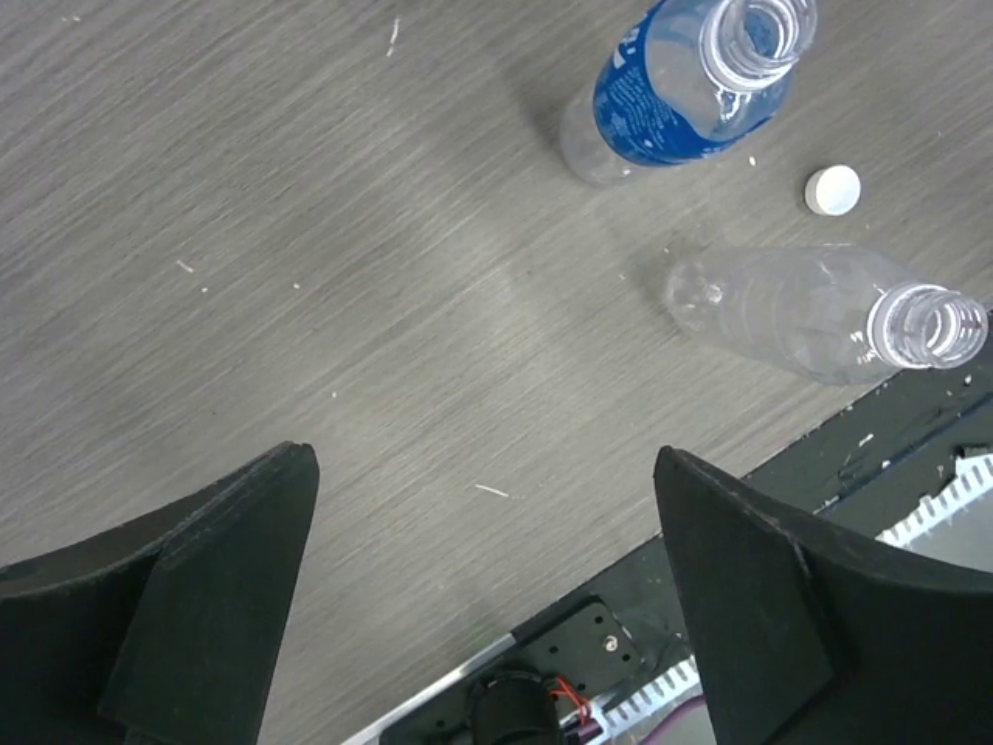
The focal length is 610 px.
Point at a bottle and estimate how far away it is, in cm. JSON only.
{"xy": [835, 314], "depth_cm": 24.1}
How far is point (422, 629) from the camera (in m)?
0.439
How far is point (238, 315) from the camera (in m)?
0.381
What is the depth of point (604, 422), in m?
0.423
